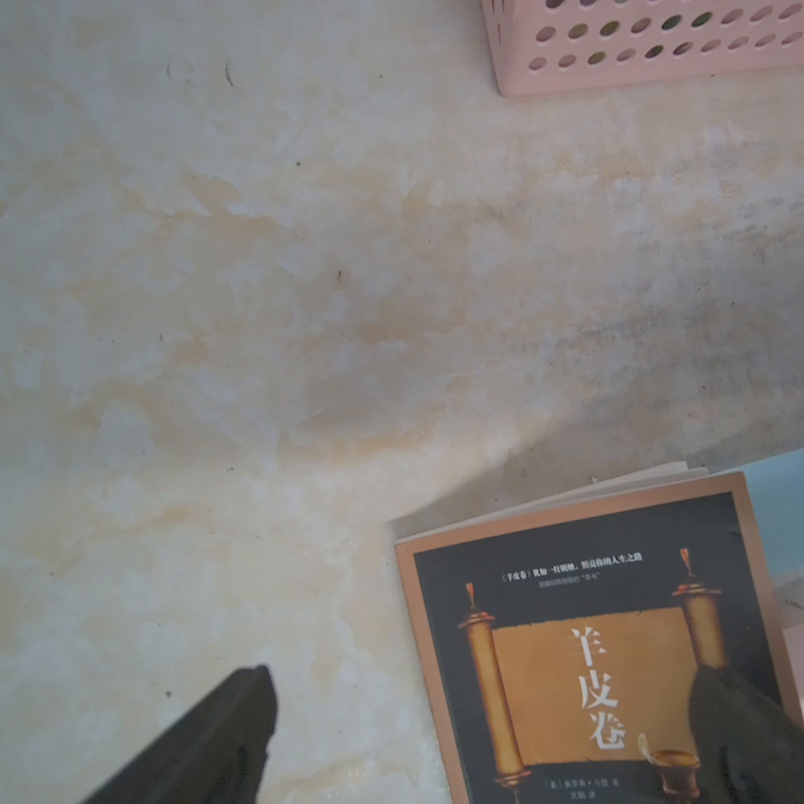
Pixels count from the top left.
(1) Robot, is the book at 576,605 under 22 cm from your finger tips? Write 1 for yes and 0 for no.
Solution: 1
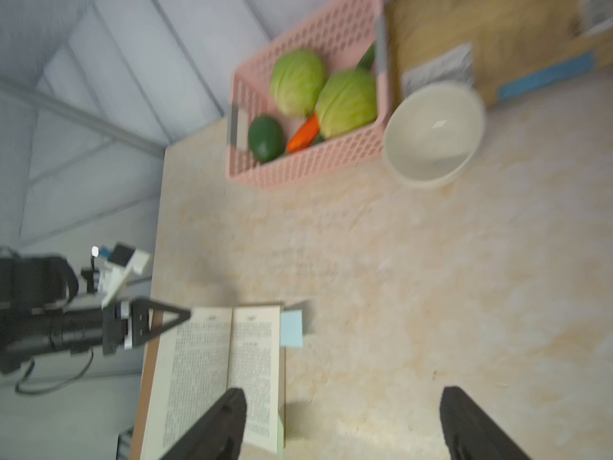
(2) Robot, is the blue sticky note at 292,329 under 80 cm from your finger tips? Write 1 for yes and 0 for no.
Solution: 1
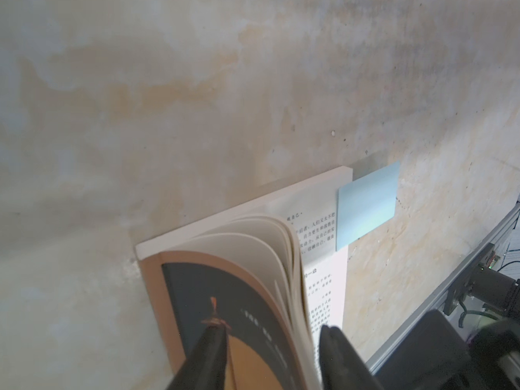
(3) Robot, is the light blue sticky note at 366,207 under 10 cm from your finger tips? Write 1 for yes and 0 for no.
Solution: 0
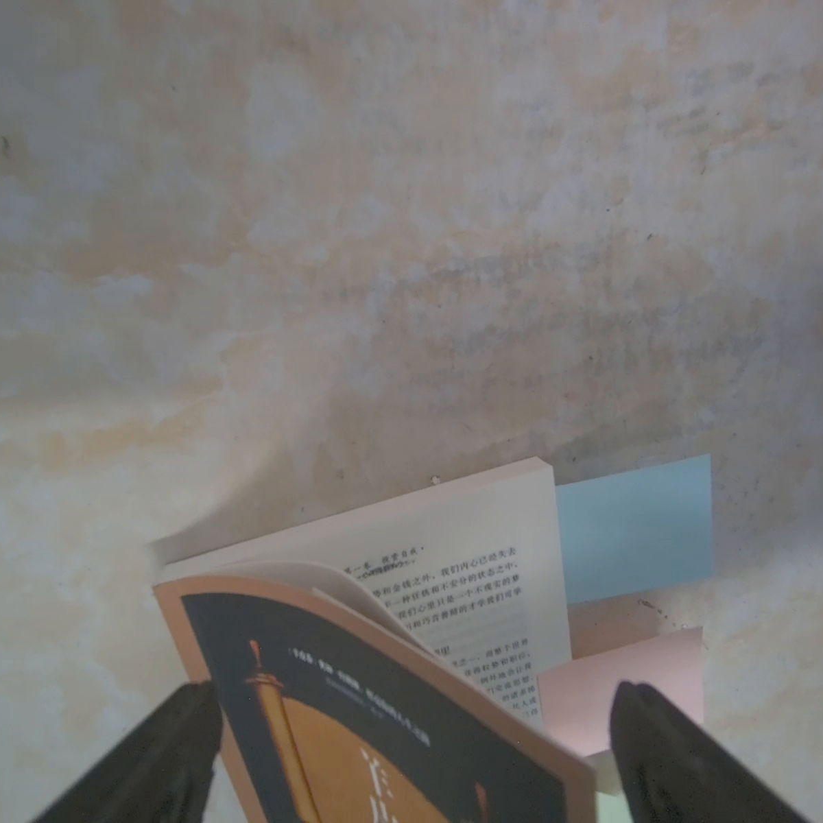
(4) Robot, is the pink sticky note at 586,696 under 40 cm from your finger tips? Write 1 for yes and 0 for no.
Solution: 1
